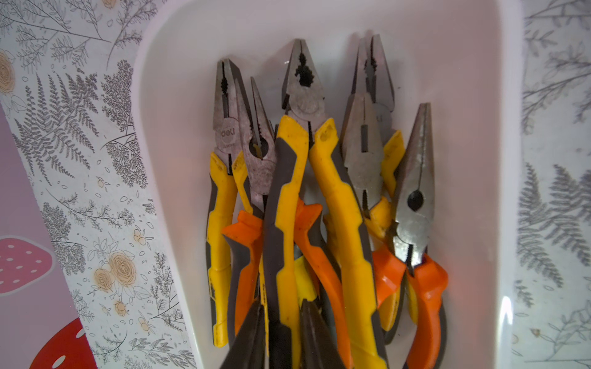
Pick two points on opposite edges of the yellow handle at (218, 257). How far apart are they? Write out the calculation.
Actual size ≈ 11.5 cm
Opposite edges: (214, 345), (224, 164)
Apparent size = √((224 − 214)² + (345 − 164)²) = 181 px
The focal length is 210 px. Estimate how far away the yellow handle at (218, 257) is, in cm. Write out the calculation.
Distance from the camera = focal length × actual size ÷ apparent size = 210 × 11.5 ÷ 181 = 13.3 cm
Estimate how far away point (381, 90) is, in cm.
11.7
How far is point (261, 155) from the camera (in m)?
0.120
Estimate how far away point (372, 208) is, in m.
0.121
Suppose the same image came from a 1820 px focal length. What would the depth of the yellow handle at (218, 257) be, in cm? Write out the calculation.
Distance from the camera = focal length × actual size ÷ apparent size = 1820 × 11.5 ÷ 181 = 115.6 cm
